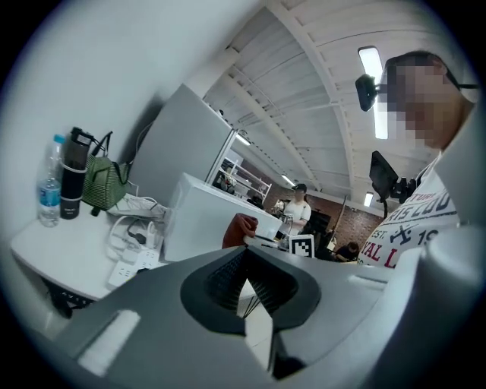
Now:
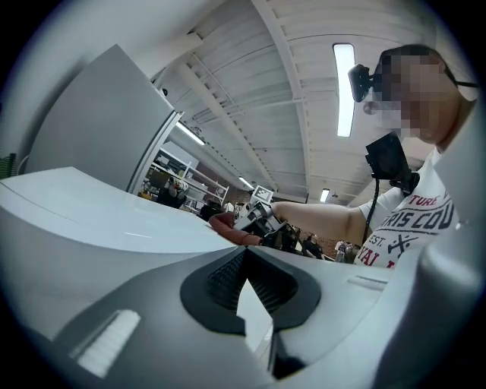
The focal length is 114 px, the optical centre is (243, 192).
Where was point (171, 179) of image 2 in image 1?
[222, 176]
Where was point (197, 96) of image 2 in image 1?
[241, 103]
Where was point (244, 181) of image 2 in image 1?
[287, 179]
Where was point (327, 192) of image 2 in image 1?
[371, 196]
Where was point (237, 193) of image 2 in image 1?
[279, 190]
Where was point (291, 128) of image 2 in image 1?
[332, 129]
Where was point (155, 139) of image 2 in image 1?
[221, 152]
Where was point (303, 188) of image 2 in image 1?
[347, 189]
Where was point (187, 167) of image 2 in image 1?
[235, 165]
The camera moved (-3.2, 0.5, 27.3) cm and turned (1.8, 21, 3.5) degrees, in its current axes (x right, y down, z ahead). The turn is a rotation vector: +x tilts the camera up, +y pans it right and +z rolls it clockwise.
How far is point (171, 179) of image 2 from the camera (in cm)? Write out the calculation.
Same point in image 1: (222, 176)
Lens distortion: too large to triangulate
Depth by eye ≈ 178.0 cm
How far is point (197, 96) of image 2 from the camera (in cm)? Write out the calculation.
Same point in image 1: (241, 103)
Lens distortion: too large to triangulate
Depth by eye ≈ 185.5 cm
